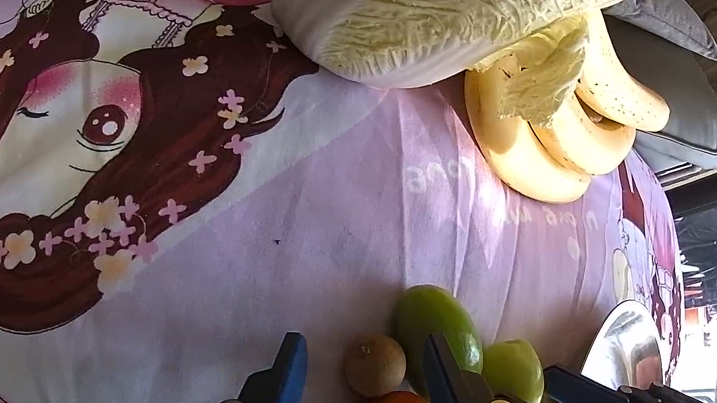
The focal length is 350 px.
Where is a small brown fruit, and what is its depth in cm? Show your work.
Pixel: (374, 359)
Endpoints: (344, 369), (405, 361)
Apparent size = √((405 - 344)² + (369 - 361)²) = 62 px
Actual size ≈ 2.4 cm
Distance = focal length · actual size / apparent size = 350 · 2.4 / 62 = 13.5 cm
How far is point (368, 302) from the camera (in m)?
0.15
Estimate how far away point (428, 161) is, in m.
0.18
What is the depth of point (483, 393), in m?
0.09
